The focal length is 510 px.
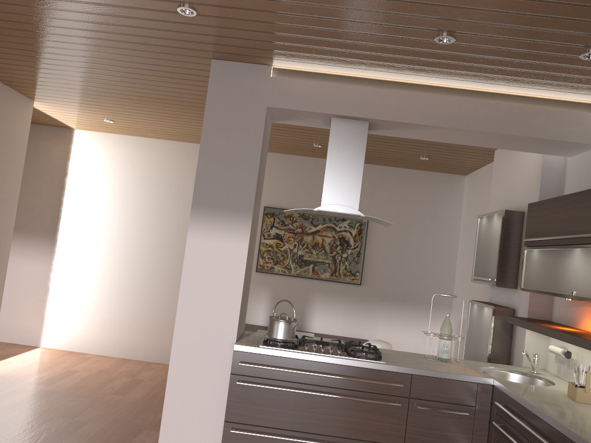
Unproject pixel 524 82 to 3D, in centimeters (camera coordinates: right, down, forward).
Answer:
(138, -84, 308)

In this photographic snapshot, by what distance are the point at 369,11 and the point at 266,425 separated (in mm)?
2402

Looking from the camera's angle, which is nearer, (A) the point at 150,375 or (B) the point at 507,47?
(B) the point at 507,47

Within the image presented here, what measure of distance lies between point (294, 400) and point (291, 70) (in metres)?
2.10

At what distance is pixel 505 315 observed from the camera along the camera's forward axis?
3903 millimetres

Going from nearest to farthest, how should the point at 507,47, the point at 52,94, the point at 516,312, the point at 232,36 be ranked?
1. the point at 507,47
2. the point at 232,36
3. the point at 516,312
4. the point at 52,94

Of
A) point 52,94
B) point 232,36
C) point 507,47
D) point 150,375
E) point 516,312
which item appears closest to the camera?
point 507,47

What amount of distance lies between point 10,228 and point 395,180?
13.8 ft

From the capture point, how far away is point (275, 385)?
3.13 m

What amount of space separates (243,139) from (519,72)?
1695 mm

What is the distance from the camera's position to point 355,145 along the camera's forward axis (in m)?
3.37

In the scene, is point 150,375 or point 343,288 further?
point 343,288

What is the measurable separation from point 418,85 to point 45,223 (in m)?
4.96

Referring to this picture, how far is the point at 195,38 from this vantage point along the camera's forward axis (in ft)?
9.98

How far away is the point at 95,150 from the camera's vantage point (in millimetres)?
6344

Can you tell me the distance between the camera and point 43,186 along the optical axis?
6331mm

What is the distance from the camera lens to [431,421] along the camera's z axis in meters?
3.09

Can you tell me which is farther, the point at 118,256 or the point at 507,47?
the point at 118,256

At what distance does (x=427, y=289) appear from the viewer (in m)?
6.12

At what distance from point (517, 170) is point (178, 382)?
309cm

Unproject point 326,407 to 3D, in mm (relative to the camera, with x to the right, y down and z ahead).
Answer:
(187, 1130, 3108)

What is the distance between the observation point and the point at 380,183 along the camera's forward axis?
6217 millimetres

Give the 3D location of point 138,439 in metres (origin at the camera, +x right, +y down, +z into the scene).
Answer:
(-1.16, 1.61, 3.78)
